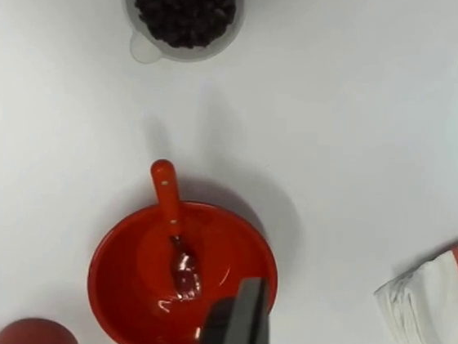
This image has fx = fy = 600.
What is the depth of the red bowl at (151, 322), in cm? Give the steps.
Actual size ≈ 15.8 cm
Opposite edges: (99, 322), (254, 228)
Apparent size = √((254 − 99)² + (322 − 228)²) = 181 px
Distance = focal length × actual size ÷ apparent size = 600 × 15.8 ÷ 181 = 52.4 cm
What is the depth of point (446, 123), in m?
0.564
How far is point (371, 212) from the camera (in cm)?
59.0
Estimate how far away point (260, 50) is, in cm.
50.3
